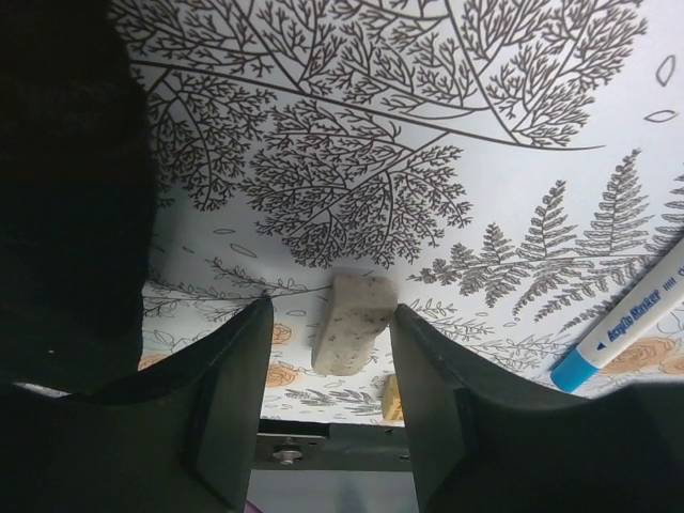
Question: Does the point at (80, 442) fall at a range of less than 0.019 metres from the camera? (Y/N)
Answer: N

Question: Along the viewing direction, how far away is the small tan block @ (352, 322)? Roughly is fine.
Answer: 0.14 metres

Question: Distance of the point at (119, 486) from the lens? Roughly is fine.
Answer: 0.05 metres

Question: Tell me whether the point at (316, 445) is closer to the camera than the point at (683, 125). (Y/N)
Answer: N

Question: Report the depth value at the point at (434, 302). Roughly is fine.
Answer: 0.15 metres

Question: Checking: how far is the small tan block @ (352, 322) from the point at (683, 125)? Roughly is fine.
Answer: 0.10 metres

